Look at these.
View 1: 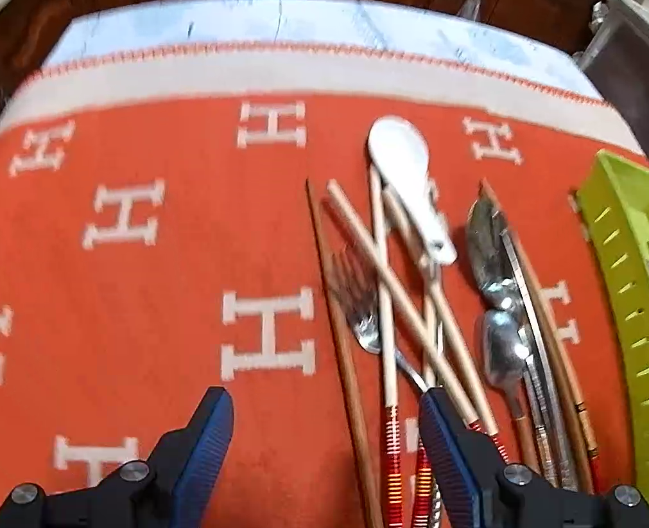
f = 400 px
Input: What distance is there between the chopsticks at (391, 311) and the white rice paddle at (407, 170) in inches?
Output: 3.8 inches.
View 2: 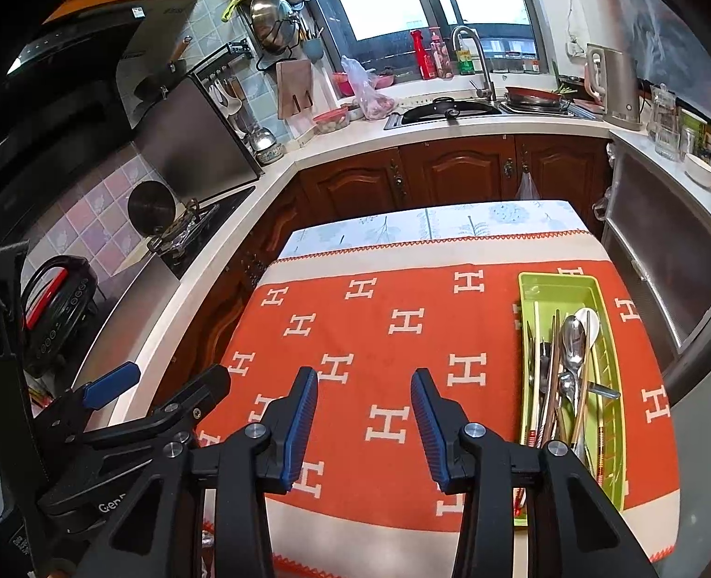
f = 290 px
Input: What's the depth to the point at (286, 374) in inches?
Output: 15.6 inches.
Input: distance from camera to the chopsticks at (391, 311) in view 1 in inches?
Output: 7.9 inches.
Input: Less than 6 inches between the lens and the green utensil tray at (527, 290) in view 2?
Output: Nope.
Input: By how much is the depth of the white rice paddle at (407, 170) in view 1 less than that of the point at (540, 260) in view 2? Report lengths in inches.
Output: 5.8 inches.
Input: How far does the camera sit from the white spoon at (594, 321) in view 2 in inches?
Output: 10.3 inches.
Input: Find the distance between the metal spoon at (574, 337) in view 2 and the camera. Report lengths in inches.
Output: 9.9 inches.
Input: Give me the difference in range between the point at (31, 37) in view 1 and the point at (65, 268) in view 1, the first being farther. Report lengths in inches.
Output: 6.8 inches.
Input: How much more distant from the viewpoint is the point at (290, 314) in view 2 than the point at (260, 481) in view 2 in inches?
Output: 16.7 inches.
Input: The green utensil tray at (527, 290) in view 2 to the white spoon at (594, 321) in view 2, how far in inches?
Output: 4.2 inches.
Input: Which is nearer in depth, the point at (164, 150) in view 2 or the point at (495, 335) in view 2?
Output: The point at (495, 335) in view 2.
